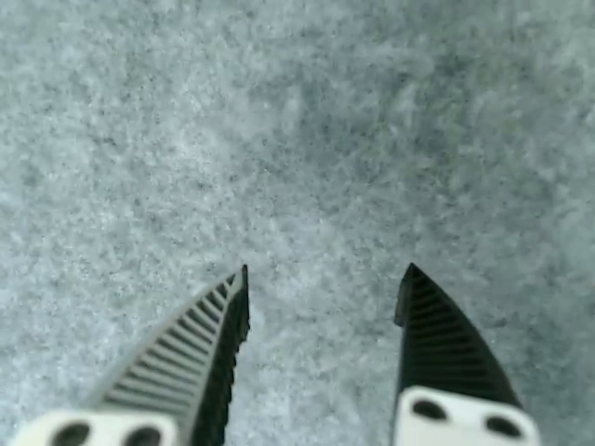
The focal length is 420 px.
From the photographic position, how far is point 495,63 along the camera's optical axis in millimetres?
131

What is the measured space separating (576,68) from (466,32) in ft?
0.117

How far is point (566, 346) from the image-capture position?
0.148 metres

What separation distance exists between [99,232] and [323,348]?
0.308 feet

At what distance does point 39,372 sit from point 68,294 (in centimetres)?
3.9

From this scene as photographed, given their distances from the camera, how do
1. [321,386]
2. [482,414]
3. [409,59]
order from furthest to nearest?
[321,386]
[409,59]
[482,414]

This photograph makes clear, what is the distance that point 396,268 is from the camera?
149mm

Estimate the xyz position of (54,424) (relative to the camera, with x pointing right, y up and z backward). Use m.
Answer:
(-0.040, -0.033, -0.071)

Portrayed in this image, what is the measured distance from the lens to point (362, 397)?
0.161 m

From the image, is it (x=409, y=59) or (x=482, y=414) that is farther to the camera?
(x=409, y=59)

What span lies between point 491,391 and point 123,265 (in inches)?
5.09

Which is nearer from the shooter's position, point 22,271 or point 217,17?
point 217,17

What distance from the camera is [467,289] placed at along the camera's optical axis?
0.485ft

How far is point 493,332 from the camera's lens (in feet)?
0.494

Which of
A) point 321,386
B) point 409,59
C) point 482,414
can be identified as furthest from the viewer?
point 321,386

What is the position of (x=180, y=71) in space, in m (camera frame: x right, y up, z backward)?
(-0.036, 0.052, -0.141)

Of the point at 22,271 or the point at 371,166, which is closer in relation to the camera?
the point at 371,166

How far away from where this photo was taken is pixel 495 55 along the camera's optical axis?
0.131m

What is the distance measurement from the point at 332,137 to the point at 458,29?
0.050 meters

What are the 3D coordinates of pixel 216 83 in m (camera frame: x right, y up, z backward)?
(-0.025, 0.048, -0.141)

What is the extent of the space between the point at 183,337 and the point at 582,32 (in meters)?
0.144

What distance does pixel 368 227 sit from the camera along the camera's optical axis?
5.77 inches

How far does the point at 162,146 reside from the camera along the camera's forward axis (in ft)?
0.483
